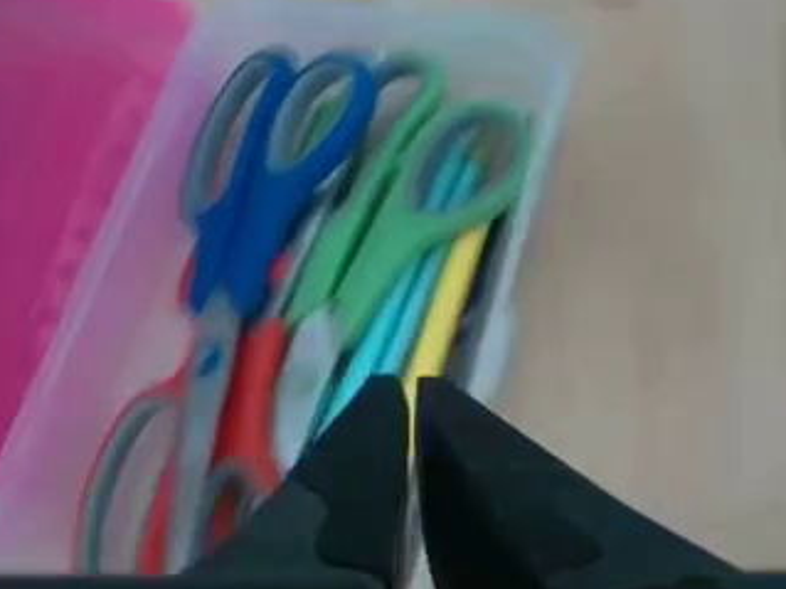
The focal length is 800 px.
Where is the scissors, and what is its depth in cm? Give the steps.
Pixel: (395, 215)
Edges: (283, 367), (505, 106)
Apparent size = √((505 − 283)² + (367 − 106)²) = 343 px
Real size ≈ 10.5 cm
Distance = focal length × real size / apparent size = 800 × 10.5 / 343 = 24.5 cm
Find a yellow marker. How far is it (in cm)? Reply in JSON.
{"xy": [427, 346], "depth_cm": 23.6}
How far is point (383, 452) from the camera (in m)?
0.08
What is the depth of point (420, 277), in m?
0.24
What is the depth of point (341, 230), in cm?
24.8
